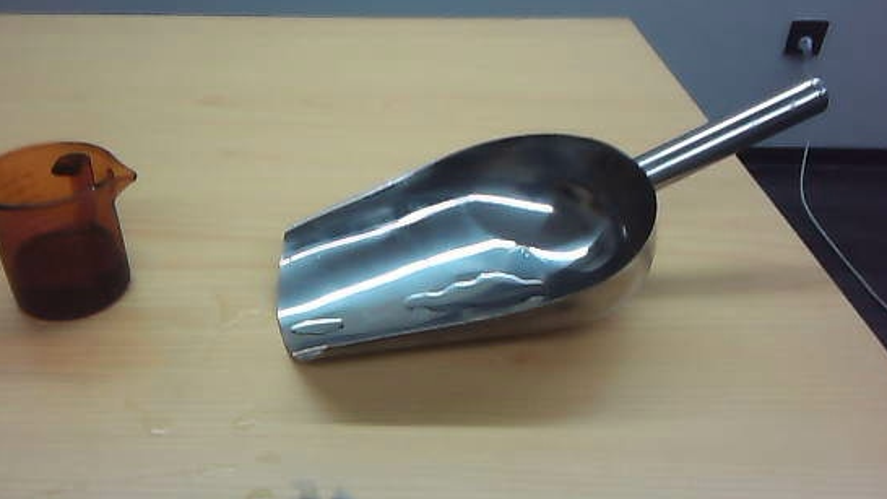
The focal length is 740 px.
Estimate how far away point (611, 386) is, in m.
0.301
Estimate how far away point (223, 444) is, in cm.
27.3
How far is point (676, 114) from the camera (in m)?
0.522
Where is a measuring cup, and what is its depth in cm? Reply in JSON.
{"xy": [47, 252], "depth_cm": 31.1}
